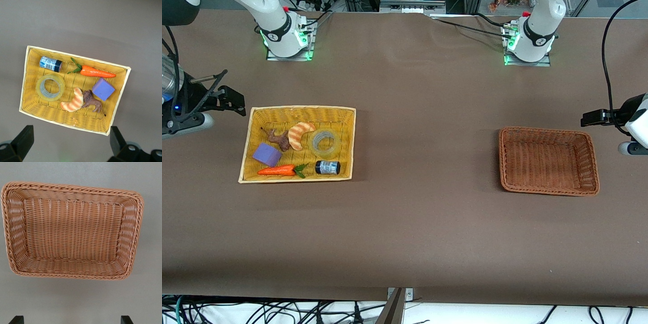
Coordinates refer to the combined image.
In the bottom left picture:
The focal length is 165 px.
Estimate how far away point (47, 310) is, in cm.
58.7
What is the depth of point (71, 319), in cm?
60.8
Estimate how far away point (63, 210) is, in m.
0.450
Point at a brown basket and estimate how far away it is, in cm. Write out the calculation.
Location: (14, 230)
Edge pixels: (3, 227), (138, 237)
Apparent span = √((138 − 3)² + (237 − 227)²) = 135 px
Physical span ≈ 34.1 cm
Distance = focal length × physical span / apparent span = 165 × 34.1 / 135 = 41.7 cm
